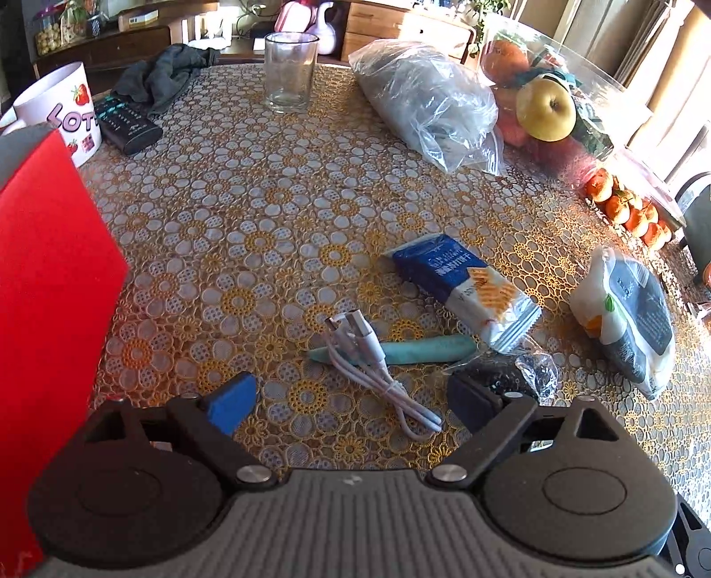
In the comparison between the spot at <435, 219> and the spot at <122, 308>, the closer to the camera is the spot at <122, 308>.
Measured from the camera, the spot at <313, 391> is 6.4 in away.
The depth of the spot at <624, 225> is 12.4 in.
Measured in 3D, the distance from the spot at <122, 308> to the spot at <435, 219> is 8.9 in.
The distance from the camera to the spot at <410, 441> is 6.1 in.
